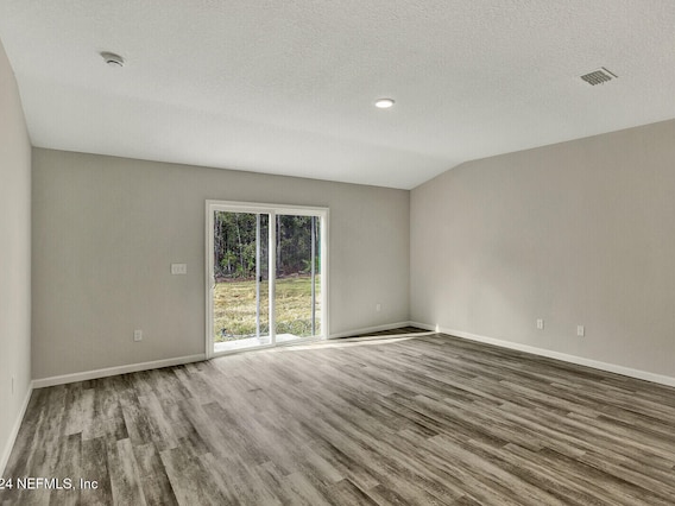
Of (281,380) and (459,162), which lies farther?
(459,162)

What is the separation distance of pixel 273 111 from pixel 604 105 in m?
3.16

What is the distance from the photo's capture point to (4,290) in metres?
2.64

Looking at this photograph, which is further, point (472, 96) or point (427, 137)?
point (427, 137)

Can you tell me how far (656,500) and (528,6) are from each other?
2.88 m

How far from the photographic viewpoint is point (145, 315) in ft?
15.2

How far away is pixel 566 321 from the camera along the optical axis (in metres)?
4.76

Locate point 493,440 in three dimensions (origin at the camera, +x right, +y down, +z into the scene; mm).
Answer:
(1164, 1390, 2808)

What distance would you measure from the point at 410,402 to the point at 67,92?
13.1 ft

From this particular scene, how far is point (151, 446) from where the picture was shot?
2.83 metres

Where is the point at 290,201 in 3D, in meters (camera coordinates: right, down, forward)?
(-0.69, -0.77, 5.71)

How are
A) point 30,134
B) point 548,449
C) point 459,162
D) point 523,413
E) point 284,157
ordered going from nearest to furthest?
1. point 548,449
2. point 523,413
3. point 30,134
4. point 284,157
5. point 459,162

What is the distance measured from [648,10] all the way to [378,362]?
405cm

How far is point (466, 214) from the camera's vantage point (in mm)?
5984

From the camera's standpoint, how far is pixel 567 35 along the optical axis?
240 cm

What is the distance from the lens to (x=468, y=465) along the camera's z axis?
8.16ft

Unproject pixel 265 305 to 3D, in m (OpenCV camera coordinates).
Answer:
(-1.03, 0.76, 5.56)

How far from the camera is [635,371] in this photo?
4146 millimetres

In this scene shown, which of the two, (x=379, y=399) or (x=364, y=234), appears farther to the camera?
(x=364, y=234)

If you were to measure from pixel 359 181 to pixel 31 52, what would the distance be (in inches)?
172

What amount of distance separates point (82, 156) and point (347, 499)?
4340mm

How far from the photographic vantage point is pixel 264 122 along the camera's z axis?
404 cm

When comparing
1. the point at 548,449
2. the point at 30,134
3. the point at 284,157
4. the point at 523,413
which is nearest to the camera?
the point at 548,449
